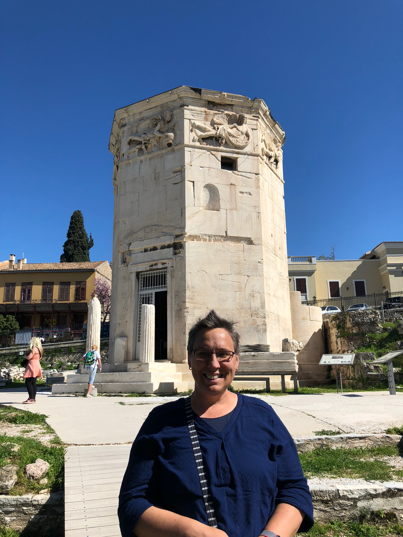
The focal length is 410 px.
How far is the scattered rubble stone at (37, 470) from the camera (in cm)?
433.6
